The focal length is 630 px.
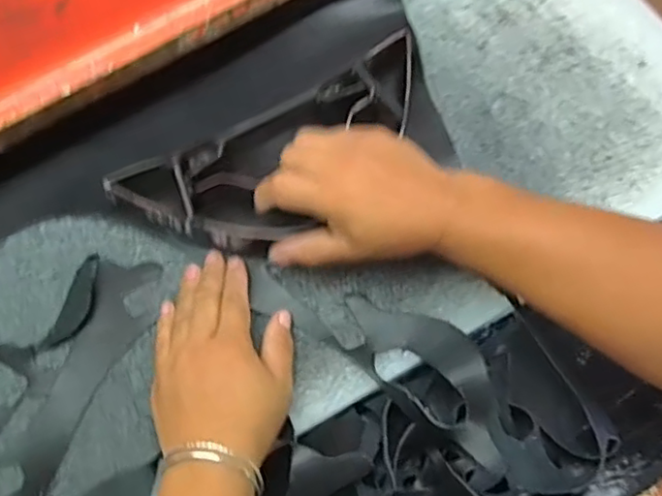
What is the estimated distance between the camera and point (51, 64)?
0.451 metres

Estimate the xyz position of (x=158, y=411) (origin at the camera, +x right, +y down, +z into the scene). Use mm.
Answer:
(-116, 110, 419)

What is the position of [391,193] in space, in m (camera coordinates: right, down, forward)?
(0.038, -0.035, 0.411)

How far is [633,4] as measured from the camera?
55.9 cm

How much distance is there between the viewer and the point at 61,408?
17.48 inches

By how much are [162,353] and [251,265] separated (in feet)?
0.303

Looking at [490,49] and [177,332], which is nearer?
[177,332]

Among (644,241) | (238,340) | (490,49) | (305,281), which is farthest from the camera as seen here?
(490,49)

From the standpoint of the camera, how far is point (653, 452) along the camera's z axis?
0.448 meters

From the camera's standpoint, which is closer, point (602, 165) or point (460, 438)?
point (460, 438)

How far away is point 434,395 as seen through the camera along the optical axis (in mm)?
480

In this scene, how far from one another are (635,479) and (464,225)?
21.1cm

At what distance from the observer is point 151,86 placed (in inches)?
22.17

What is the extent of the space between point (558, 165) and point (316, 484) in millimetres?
305

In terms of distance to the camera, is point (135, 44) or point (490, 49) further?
point (490, 49)

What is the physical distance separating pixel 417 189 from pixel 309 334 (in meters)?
0.135

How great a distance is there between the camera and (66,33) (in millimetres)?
440

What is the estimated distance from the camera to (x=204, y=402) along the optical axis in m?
0.404

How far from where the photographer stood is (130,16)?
461 mm

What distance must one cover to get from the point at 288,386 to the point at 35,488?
19.0cm

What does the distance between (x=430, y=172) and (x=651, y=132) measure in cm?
21.4

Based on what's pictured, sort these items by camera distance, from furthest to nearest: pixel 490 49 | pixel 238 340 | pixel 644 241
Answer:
1. pixel 490 49
2. pixel 238 340
3. pixel 644 241

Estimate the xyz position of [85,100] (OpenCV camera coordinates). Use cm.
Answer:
(-18.7, -11.3, 47.1)
